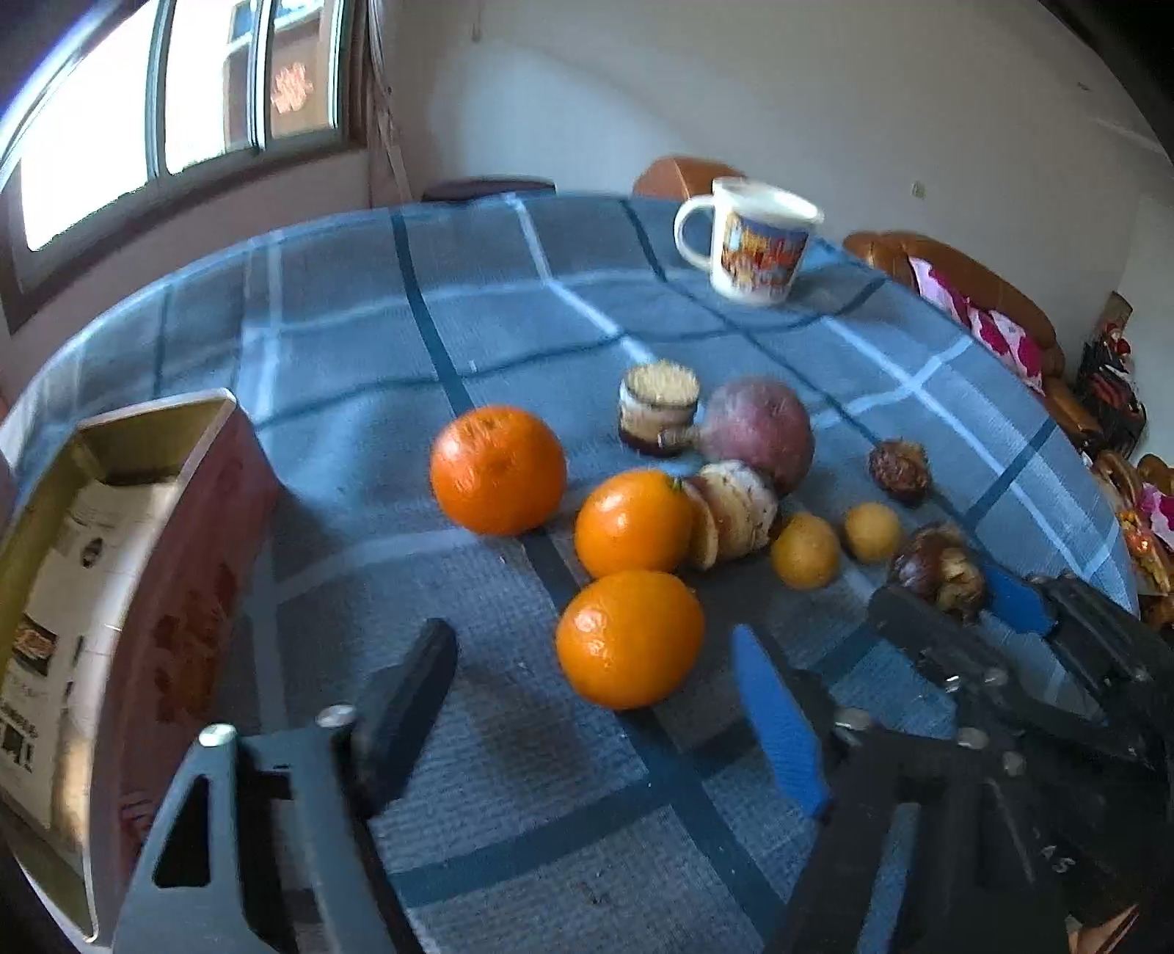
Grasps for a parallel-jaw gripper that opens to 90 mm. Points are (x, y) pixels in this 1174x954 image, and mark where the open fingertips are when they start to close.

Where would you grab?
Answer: [[530, 614], [718, 692]]

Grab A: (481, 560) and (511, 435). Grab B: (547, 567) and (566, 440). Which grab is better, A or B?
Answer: A

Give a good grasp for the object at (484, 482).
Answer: [[404, 496], [593, 484]]

